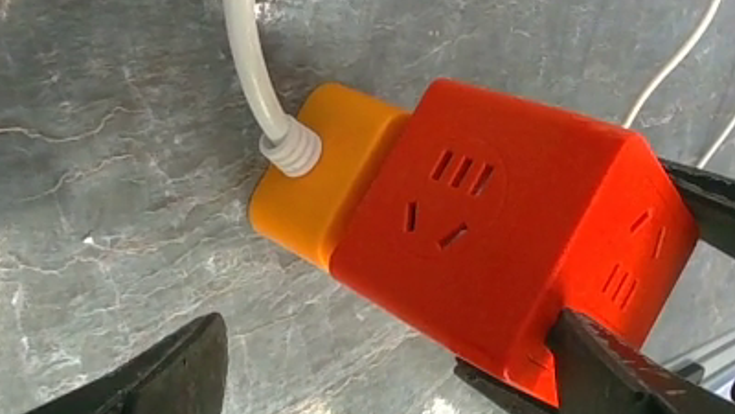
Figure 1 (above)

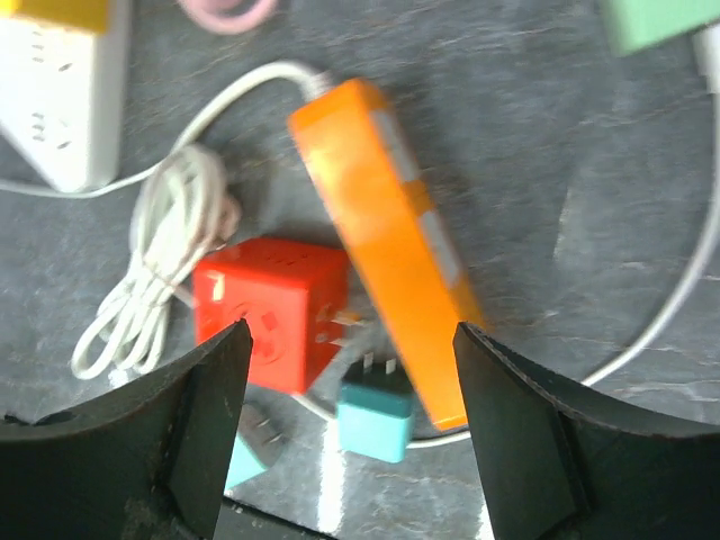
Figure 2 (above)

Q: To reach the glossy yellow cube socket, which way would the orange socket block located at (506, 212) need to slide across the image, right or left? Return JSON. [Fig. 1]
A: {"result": "left"}
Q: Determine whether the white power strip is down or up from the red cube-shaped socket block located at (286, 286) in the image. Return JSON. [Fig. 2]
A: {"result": "up"}
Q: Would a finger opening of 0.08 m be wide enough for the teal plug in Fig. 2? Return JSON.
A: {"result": true}
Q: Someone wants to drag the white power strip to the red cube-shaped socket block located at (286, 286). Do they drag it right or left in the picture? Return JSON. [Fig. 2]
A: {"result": "right"}
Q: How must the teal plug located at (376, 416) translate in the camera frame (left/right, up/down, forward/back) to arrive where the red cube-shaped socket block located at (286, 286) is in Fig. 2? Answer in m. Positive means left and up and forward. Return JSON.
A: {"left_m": 0.041, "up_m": 0.071, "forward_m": -0.042}
